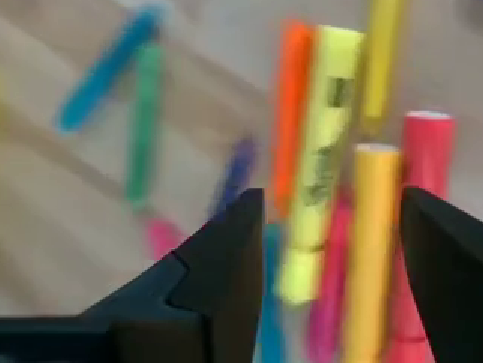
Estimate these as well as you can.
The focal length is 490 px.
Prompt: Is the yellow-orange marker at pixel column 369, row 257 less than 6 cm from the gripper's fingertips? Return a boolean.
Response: false

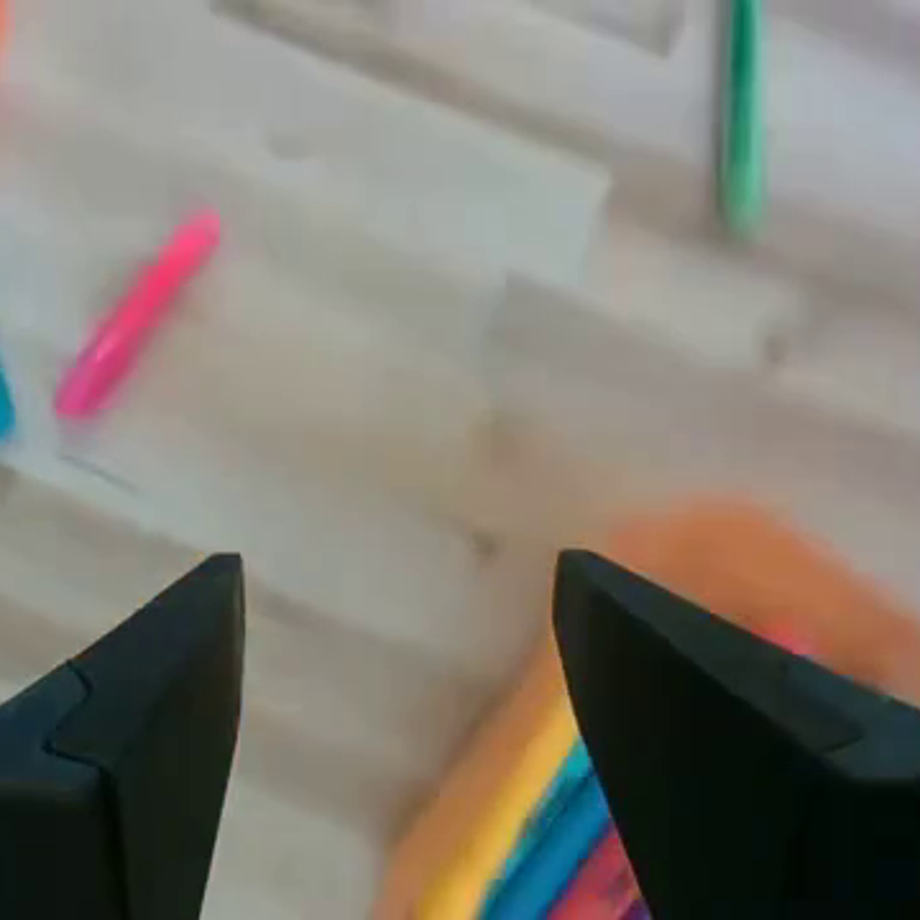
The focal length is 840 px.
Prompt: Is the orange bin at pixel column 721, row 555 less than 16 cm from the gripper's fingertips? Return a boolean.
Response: false

